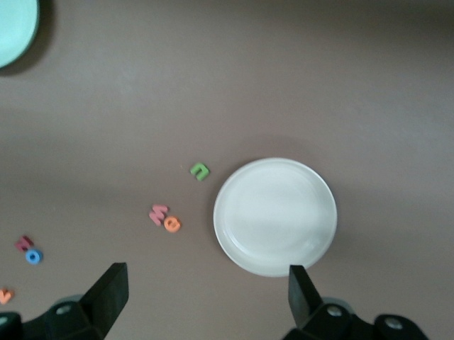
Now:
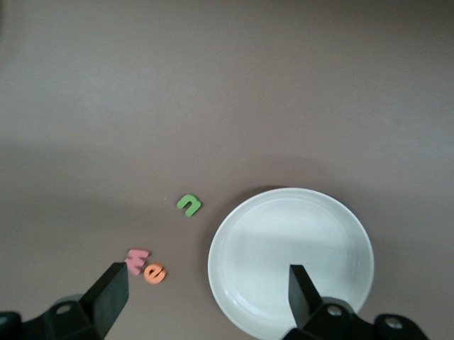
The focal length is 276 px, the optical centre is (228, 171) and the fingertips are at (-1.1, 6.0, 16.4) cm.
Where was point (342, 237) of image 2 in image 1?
[315, 199]
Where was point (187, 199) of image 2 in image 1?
[198, 167]
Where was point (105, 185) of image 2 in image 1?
[135, 156]
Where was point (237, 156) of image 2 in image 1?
[237, 134]
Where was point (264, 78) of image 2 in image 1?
[260, 75]
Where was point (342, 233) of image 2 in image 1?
[315, 196]
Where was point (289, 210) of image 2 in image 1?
[276, 177]
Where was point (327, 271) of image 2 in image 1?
[302, 224]
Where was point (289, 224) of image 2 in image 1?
[276, 188]
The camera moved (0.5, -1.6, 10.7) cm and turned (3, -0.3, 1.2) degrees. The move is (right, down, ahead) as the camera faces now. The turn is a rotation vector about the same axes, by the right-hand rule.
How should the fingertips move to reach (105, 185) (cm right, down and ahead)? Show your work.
Match in image 1: (135, 156)
Lens distortion: small
With the camera's turn undone = (135, 156) rotated by (-3, 0.3, -1.2) degrees = (137, 172)
Disparity in x = 137 - 105 = 32 px
Pixels from centre = 137 - 228 = -91 px
Depth = (focal length * move right - pixels from centre * move ahead) / disparity = (276 * 0.5 - (-91) * 10.7) / 32 = (138 - (-973.7)) / 32 = 1111.7 / 32 = 34.7 cm
Right of the camera ≈ -15.7 cm
Down from the camera ≈ 1.9 cm
Offset = (right, down, depth) - fingertips = (-15.7, 1.9, 34.7) - (-1.1, 6.0, 16.4) = (-14.6, -4.1, 18.3) cm
Would closing now pinch that exact spot? no
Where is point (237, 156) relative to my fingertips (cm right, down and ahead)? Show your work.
Match in image 1: (237, 134)
Lens distortion: small
With the camera's turn undone = (237, 134) rotated by (-3, 0.3, -1.2) degrees = (238, 148)
Disparity in y = 148 - 156 = -8 px, too small to triangulate
Depth ≈ 34.1 cm
Right of the camera = (x - centre x) * depth / focal length = (237 - 228) * 34.1 / 276 = 1.1 cm
Down from the camera = (y - centre y) * depth / focal length = (156 - 171) * 34.1 / 276 = -1.9 cm
Offset = (right, down, depth) - fingertips = (1.1, -1.9, 34.1) - (-1.1, 6.0, 16.4) = (2.2, -7.9, 17.7) cm
Would closing now pinch that exact spot? no
